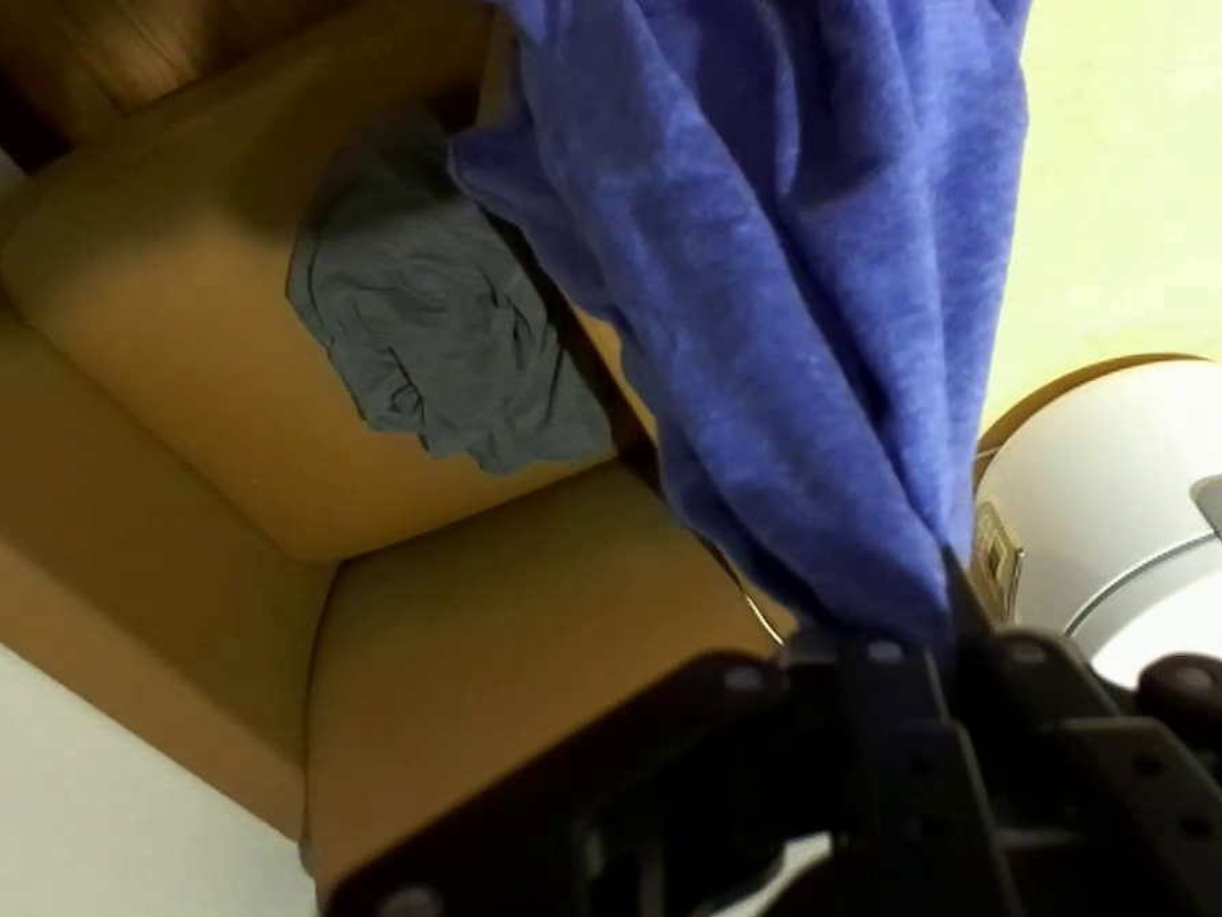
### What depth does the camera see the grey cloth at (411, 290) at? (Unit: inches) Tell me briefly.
The grey cloth at (411, 290) is at a depth of 36.8 in.

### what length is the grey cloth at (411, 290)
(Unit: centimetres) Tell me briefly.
From one end to the other, the grey cloth at (411, 290) is roughly 36.7 cm.

